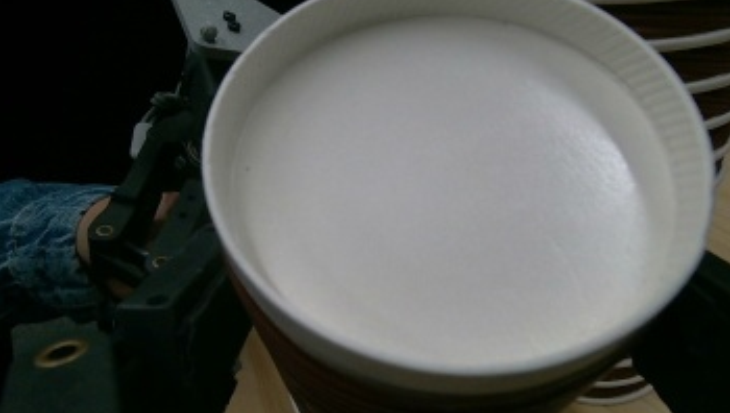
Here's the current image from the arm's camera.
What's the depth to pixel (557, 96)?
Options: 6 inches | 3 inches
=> 3 inches
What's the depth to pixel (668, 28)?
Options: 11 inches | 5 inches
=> 5 inches
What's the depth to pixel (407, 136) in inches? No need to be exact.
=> 3 inches
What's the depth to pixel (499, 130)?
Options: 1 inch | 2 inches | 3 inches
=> 3 inches
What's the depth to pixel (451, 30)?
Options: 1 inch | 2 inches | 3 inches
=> 3 inches
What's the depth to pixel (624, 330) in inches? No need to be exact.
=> 2 inches
